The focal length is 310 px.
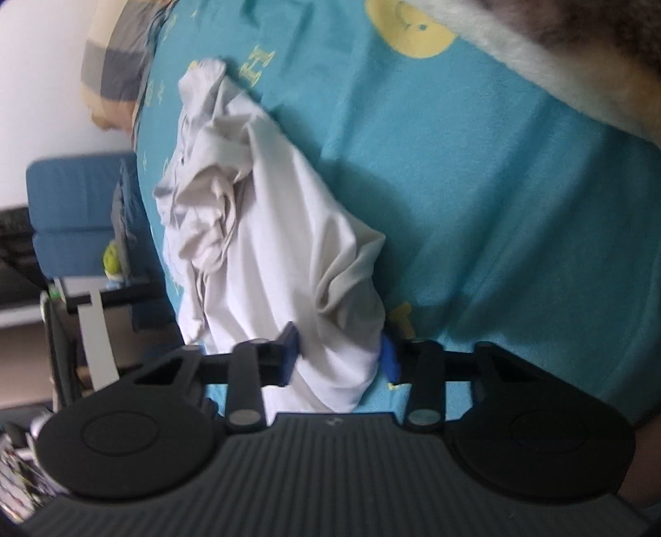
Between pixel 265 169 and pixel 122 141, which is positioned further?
pixel 122 141

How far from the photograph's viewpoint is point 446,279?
0.14 m

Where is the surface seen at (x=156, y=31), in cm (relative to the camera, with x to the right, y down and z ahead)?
(-50.1, -63.3, 57.4)

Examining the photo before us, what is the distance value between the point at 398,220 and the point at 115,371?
0.88 meters

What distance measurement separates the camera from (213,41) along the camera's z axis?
13.13 inches

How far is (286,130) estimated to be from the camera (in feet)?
0.73

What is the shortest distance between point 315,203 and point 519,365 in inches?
4.59

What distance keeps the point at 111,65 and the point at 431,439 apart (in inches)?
43.69

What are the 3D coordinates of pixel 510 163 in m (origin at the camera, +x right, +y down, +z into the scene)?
(0.078, -0.041, 0.116)

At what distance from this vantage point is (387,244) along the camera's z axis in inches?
6.54

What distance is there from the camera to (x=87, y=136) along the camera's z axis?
36.44 inches

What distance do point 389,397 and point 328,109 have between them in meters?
0.19

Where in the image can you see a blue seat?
[70,207]

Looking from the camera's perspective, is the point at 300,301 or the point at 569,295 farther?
the point at 300,301

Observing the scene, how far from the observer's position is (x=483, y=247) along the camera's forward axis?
12.9 centimetres

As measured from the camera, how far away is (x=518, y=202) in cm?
11.6

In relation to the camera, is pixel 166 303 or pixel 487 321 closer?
pixel 487 321

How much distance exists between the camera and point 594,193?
9.0 cm
